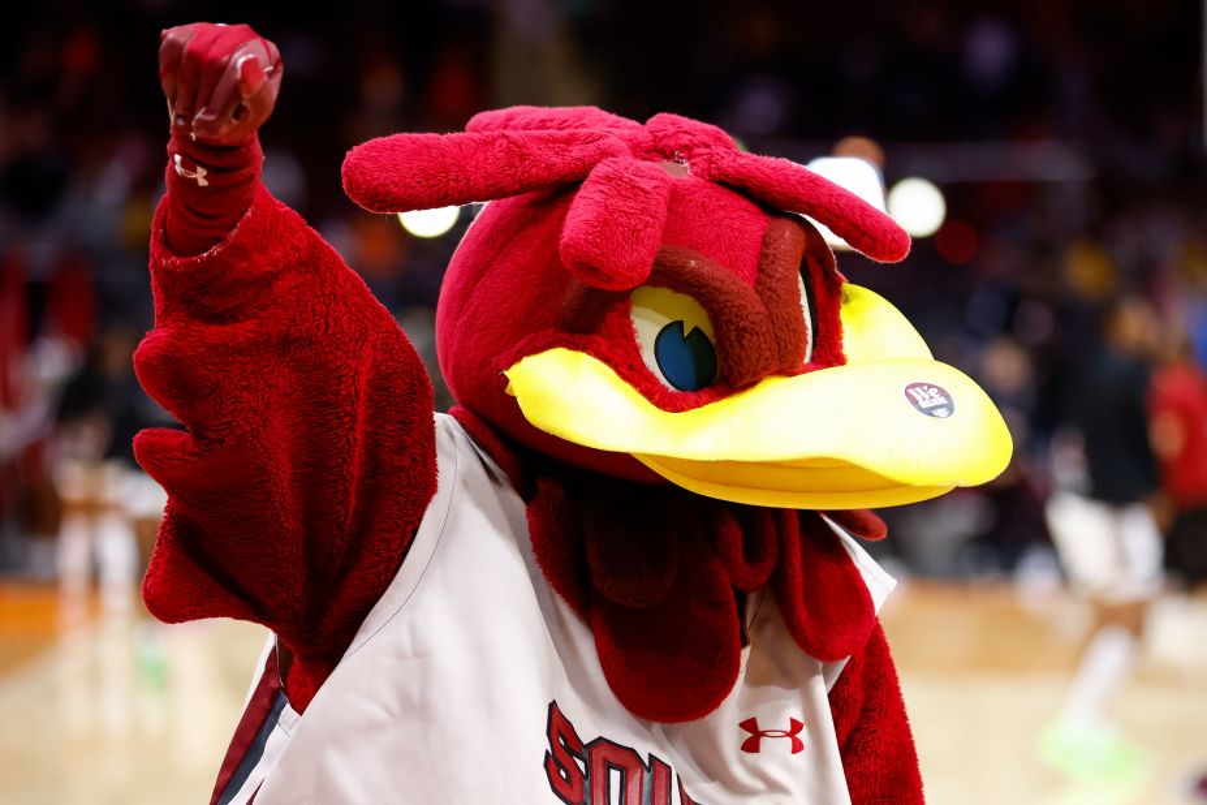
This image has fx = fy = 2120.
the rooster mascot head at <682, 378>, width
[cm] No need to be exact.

43 centimeters

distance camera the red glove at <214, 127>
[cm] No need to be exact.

176 centimeters

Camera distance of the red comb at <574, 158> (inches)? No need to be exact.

81 inches

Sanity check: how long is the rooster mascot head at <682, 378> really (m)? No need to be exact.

0.62 meters

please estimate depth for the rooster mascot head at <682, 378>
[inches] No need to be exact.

80 inches

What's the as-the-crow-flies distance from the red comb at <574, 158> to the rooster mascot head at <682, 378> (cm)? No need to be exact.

24 centimeters

